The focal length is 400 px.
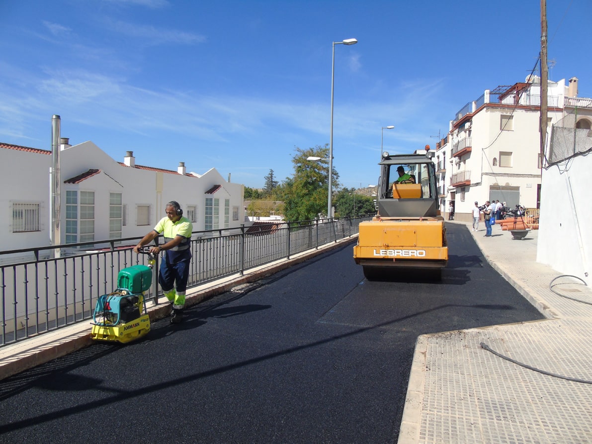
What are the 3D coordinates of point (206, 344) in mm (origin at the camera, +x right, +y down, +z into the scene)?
(-1018, 1392, 4598)

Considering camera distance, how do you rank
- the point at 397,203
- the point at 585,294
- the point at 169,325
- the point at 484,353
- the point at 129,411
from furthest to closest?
the point at 397,203, the point at 585,294, the point at 169,325, the point at 484,353, the point at 129,411

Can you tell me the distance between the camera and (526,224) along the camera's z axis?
20156mm

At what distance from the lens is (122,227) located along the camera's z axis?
19.3 metres

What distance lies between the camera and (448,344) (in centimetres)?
452

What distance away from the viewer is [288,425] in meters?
2.96

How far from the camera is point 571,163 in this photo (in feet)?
27.4

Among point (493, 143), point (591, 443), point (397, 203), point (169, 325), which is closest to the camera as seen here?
point (591, 443)

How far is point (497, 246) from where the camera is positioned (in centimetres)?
1519

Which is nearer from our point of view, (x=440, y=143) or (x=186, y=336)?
(x=186, y=336)

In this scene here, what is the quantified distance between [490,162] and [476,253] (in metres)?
25.0

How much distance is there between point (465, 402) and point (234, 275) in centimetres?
566

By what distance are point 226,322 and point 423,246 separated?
13.4 feet

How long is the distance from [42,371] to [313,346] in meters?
2.70

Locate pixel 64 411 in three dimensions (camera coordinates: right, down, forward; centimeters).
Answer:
(-178, 146, 311)

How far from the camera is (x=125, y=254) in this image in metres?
5.77

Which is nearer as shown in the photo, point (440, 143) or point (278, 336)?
point (278, 336)

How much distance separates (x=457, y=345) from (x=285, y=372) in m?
2.01

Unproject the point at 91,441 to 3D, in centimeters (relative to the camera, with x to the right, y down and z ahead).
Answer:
(-138, 148, 273)

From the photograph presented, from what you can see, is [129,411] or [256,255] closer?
[129,411]

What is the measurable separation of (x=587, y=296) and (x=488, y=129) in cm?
3237

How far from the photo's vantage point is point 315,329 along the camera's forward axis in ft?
17.1

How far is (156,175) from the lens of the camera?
21875mm
